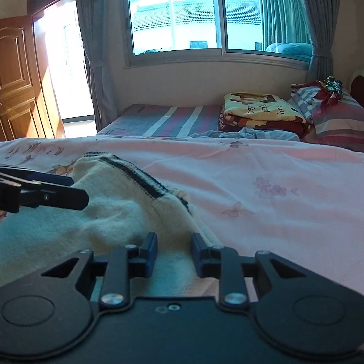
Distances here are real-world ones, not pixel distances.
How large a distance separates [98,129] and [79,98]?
129.7 centimetres

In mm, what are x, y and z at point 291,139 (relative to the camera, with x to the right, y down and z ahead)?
(463, -183, 789)

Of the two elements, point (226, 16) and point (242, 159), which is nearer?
point (242, 159)

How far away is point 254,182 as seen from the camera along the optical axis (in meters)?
0.26

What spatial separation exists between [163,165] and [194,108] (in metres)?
1.48

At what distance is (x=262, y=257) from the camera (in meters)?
0.08

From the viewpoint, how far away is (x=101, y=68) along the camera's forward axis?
62.21 inches

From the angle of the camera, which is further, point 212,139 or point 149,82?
point 149,82

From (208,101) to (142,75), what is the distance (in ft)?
2.11

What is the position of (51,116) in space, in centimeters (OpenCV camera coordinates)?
(-165.1, -85.7, 219.5)

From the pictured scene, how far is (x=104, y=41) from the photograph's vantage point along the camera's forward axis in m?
1.47

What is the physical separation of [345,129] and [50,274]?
1.28 meters

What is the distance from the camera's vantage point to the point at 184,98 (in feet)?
5.70

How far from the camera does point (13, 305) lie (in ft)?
0.14

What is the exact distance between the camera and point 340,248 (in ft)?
0.52

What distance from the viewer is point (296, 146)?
0.33 m

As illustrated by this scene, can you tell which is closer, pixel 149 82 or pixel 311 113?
pixel 311 113

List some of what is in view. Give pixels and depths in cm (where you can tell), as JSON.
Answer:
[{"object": "open doorway", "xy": [66, 64], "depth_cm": 233.7}, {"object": "window", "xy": [220, 28]}]
